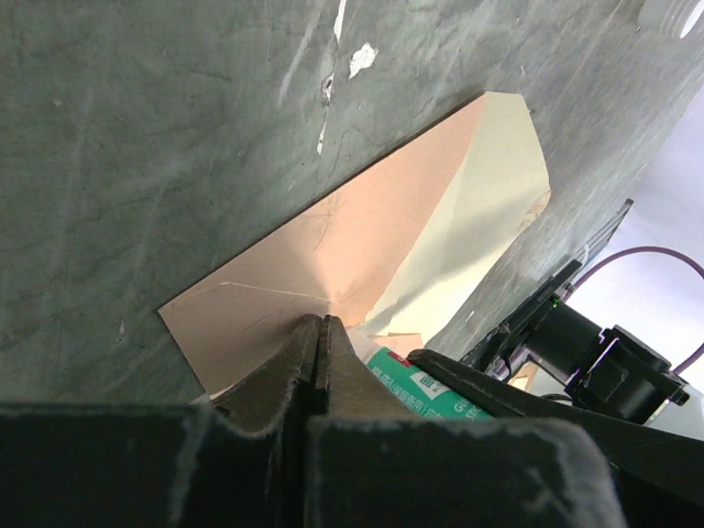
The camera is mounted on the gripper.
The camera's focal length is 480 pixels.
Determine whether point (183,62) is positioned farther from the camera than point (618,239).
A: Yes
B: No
B
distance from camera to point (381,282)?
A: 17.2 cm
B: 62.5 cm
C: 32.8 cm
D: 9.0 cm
A
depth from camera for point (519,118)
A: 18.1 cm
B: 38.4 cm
A
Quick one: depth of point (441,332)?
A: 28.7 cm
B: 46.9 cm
A
